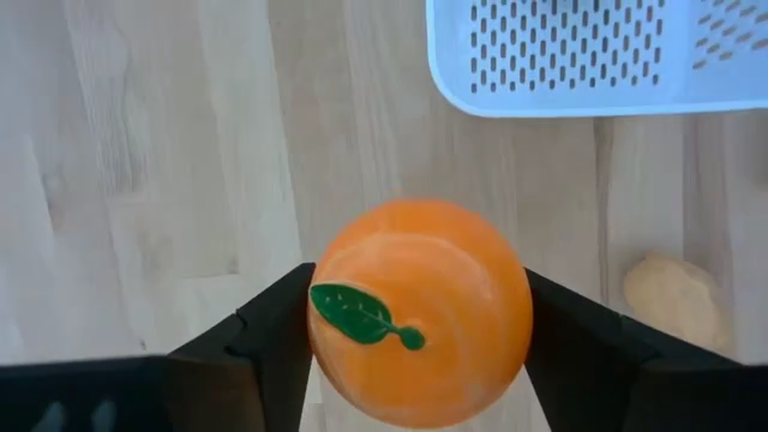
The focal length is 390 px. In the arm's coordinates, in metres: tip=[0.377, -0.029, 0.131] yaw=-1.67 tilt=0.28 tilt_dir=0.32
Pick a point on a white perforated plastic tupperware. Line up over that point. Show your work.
White perforated plastic tupperware: pixel (534, 58)
Spot straight below the gripper: (423, 287)
Error right in the image ≈ 0.060 m
Error up in the image ≈ 0.102 m
Image right, in the arm's axes = (cos(yaw), sin(yaw)) = (cos(-1.67), sin(-1.67)) = (-0.099, -0.995)
Image up, in the arm's axes = (-sin(yaw), cos(yaw)) = (0.995, -0.099)
Move = error right × image right + error up × image up = 0.060 × (-0.099, -0.995) + 0.102 × (0.995, -0.099) = (0.096, -0.070) m
Goal = tip + move = (0.377, -0.029) + (0.096, -0.070) = (0.473, -0.099) m
Distance to move = √(0.096² + (-0.070)²) = 0.119 m
Lined up before moving (within 0.02 m)? 0.119 ≥ 0.02, so no
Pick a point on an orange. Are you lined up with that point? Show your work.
Orange: pixel (420, 307)
Spot straight below the gripper: (423, 287)
Error right in the image ≈ 0.000 m
Error up in the image ≈ 0.005 m, after correcting for the viewing angle (in raw pixels, the point is below the landing spot)
Image right, in the arm's axes = (cos(yaw), sin(yaw)) = (cos(-1.67), sin(-1.67)) = (-0.099, -0.995)
Image up, in the arm's axes = (-sin(yaw), cos(yaw)) = (0.995, -0.099)
Move = error right × image right + error up × image up = 0.000 × (-0.099, -0.995) + 0.005 × (0.995, -0.099) = (0.005, 0.000) m
Goal = tip + move = (0.377, -0.029) + (0.005, 0.000) = (0.382, -0.029) m
Distance to move = √(0.005² + 0.000²) = 0.005 m
Lined up (within 0.02 m)? 0.005 < 0.02, so yes
